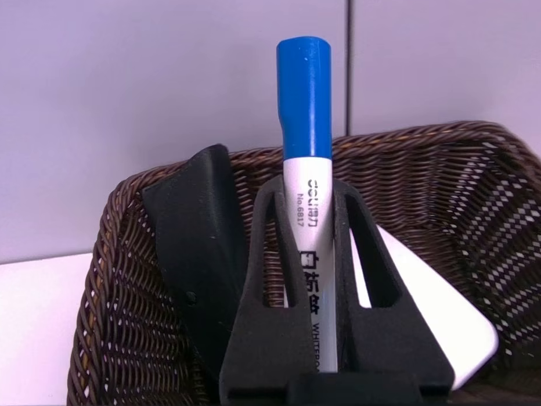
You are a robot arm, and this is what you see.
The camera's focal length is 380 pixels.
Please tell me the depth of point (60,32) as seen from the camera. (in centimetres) 20.2 centimetres
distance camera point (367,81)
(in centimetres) 23.7 centimetres
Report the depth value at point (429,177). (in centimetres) 29.3 centimetres
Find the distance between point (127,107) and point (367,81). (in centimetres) 15.6 centimetres
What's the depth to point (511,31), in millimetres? 213 millimetres
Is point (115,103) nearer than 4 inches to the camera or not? nope
